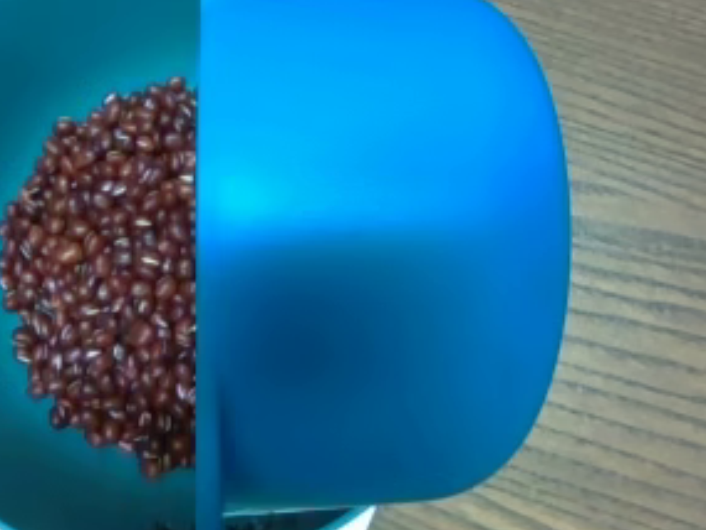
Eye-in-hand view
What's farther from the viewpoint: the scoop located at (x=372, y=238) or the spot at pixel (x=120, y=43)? The spot at pixel (x=120, y=43), it's more distant.
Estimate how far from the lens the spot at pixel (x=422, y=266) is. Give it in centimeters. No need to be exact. About 9 centimeters.
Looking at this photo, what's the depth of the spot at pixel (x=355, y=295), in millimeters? 91 millimeters from the camera.
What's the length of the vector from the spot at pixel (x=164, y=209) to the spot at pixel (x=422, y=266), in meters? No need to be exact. It comes to 0.17 meters.
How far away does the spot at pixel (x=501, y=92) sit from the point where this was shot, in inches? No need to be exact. About 4 inches.
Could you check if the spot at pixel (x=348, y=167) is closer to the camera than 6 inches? yep
